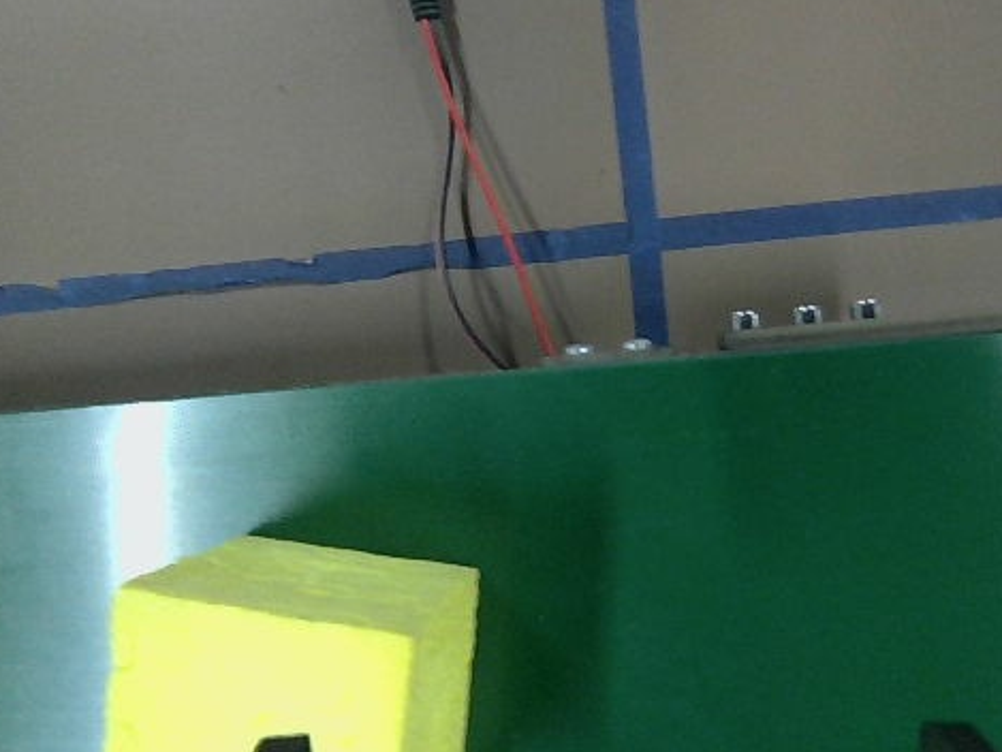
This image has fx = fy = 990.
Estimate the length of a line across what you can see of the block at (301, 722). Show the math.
Physical size ≈ 8.1 cm
Endpoints: (107, 703), (467, 739)
Size in pixels = √((467 - 107)² + (739 - 703)²) = 362 px
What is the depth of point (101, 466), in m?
0.253
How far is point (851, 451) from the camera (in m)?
0.229
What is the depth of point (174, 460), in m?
0.250
